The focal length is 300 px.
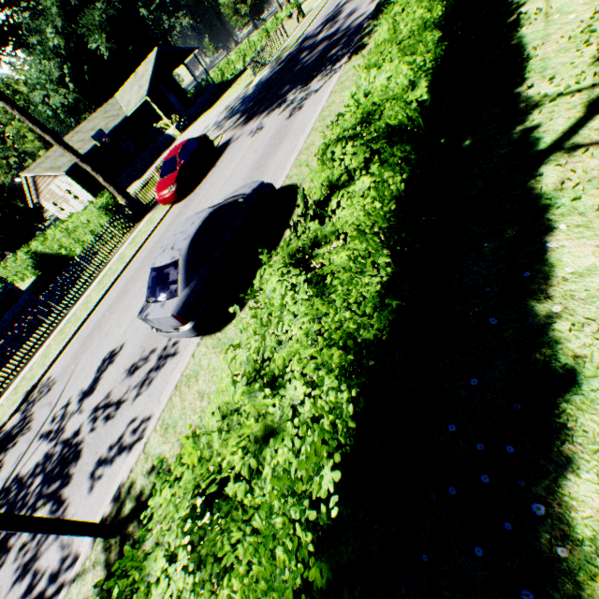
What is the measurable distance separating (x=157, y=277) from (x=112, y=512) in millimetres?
4354

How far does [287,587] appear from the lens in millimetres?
1518

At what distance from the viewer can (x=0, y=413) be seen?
11.4m

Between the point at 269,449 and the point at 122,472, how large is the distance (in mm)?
5416

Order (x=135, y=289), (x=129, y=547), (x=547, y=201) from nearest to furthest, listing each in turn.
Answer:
(x=129, y=547)
(x=547, y=201)
(x=135, y=289)

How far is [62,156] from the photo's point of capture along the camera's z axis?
30.0 metres

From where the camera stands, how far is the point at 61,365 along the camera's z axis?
11.1 metres

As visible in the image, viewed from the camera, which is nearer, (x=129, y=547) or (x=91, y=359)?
(x=129, y=547)

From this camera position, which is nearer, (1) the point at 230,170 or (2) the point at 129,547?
(2) the point at 129,547

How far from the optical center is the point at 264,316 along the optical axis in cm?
279

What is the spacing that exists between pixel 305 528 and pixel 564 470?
7.72ft

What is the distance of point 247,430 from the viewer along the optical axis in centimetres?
205

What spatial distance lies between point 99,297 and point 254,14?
96.2 meters

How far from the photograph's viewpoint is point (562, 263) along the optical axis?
3.54 m

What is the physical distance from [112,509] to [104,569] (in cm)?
82

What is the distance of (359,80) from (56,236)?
2562 cm

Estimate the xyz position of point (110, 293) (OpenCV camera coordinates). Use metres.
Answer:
(-8.18, -0.26, 12.99)

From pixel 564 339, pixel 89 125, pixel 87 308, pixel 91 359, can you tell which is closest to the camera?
pixel 564 339

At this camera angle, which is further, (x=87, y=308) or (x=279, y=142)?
(x=87, y=308)

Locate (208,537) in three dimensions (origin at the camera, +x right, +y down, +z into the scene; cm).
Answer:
(-60, 156, 196)

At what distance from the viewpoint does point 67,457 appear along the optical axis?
7.09 m

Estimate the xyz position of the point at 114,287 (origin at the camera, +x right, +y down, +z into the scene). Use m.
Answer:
(-8.13, -0.51, 13.18)

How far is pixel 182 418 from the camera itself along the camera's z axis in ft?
18.0
